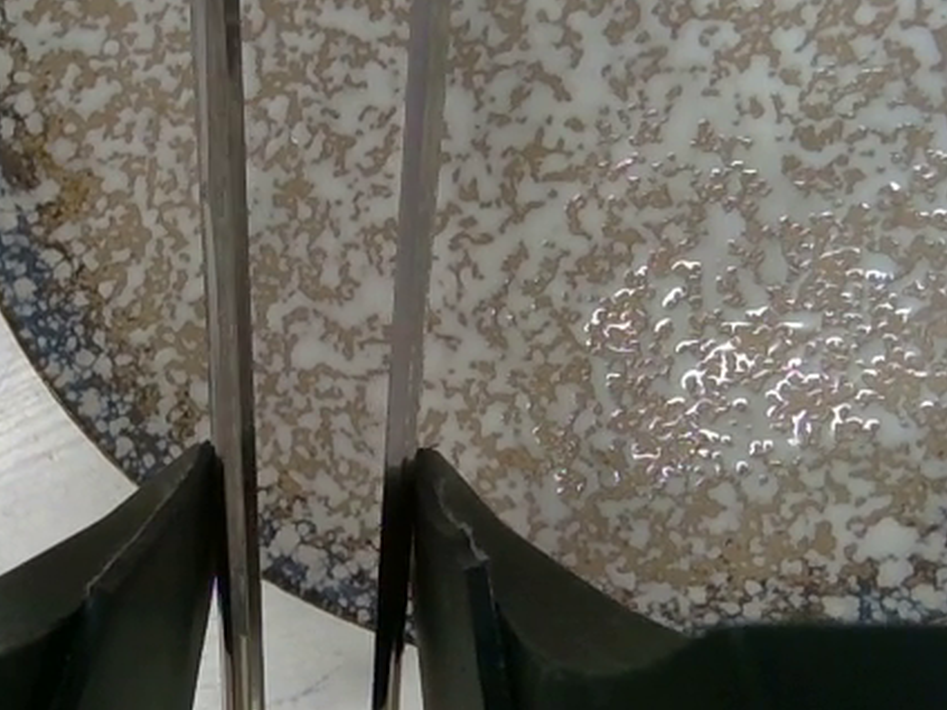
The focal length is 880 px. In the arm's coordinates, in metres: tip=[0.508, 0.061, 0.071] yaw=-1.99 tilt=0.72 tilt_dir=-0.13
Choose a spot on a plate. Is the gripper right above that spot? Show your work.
Plate: at (746, 366)
Spot straight below the gripper: (371, 411)
Error right in the picture ≈ 0.075 m
Error up in the picture ≈ 0.014 m
Picture right, in the arm's axes = (cos(yaw), sin(yaw)) = (cos(-1.99), sin(-1.99)) = (-0.407, -0.913)
Picture up, in the arm's axes = (-sin(yaw), cos(yaw)) = (0.913, -0.407)
Move = error right × picture right + error up × picture up = 0.075 × (-0.407, -0.913) + 0.014 × (0.913, -0.407) = (-0.018, -0.074) m
New position = tip + move = (0.508, 0.061) + (-0.018, -0.074) = (0.490, -0.013) m
Length of the move = √((-0.018)² + (-0.074)²) = 0.076 m
Lined up (within 0.02 m)? 0.076 ≥ 0.02, so no
